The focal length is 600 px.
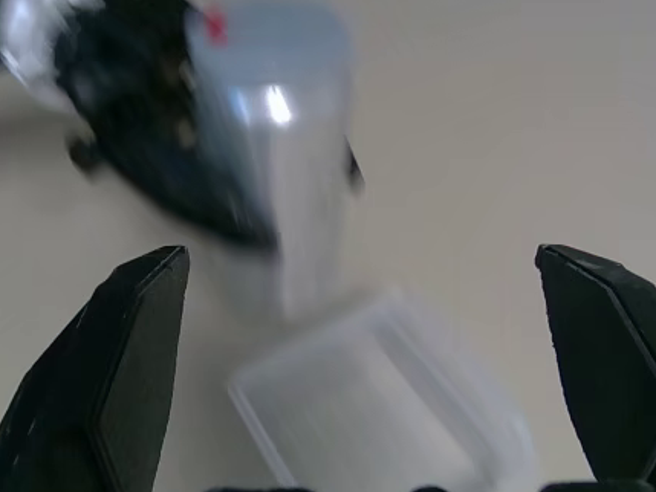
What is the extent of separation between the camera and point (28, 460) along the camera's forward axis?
0.070 m

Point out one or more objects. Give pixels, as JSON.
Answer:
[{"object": "bottle", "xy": [288, 112]}]

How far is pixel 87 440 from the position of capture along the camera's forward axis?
76 millimetres

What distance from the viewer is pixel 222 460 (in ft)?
0.919

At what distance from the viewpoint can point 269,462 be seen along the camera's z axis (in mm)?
281

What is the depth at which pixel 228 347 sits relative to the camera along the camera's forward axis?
12.73 inches

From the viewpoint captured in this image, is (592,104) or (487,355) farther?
(592,104)

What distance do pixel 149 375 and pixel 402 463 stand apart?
214mm

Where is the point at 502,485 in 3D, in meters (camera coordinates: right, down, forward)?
(0.080, 0.110, 0.279)

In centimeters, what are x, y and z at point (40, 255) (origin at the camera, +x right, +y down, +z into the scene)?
(-17.5, 0.6, 36.2)

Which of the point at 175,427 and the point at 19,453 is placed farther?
the point at 175,427

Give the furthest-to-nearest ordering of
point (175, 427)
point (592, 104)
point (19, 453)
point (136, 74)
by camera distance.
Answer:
point (592, 104)
point (175, 427)
point (136, 74)
point (19, 453)

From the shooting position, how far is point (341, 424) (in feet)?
0.973

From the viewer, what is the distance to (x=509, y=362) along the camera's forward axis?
32.6cm

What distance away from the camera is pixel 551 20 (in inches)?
24.42

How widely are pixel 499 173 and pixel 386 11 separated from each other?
27.1cm

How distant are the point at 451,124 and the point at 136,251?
0.263 m

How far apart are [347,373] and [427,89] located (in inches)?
11.49
